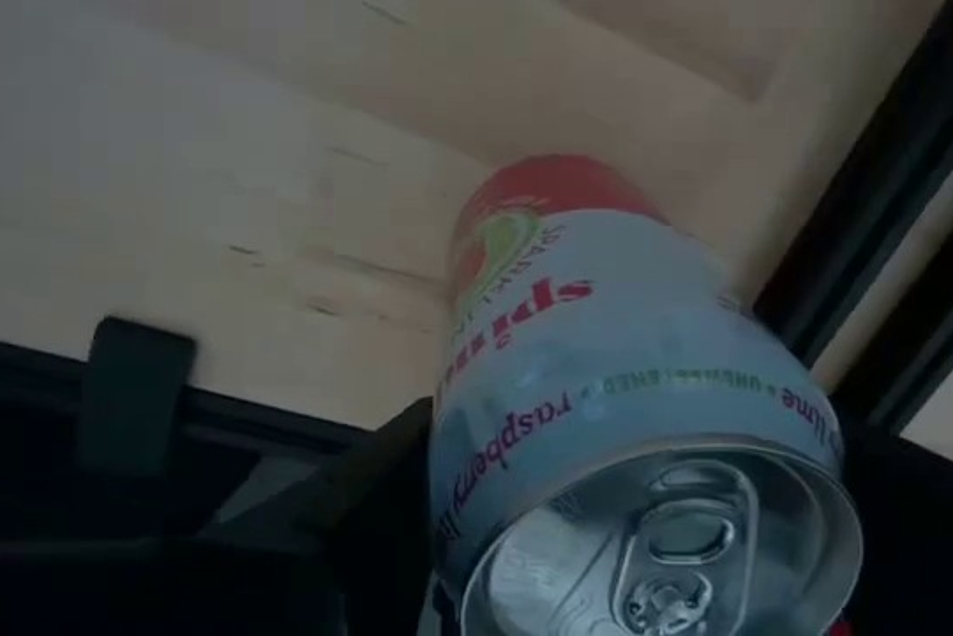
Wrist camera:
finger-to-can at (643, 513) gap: 3.5 centimeters
